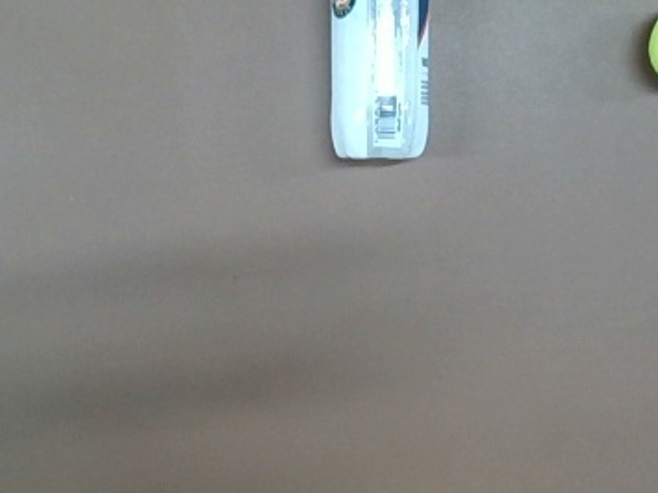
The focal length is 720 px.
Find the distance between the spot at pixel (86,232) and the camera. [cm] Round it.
63 cm

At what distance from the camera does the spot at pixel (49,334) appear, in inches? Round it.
25 in

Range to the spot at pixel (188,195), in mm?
621 mm

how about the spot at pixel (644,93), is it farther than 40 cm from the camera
yep

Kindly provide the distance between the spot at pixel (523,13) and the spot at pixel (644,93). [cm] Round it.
12 cm

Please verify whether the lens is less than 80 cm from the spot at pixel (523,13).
yep

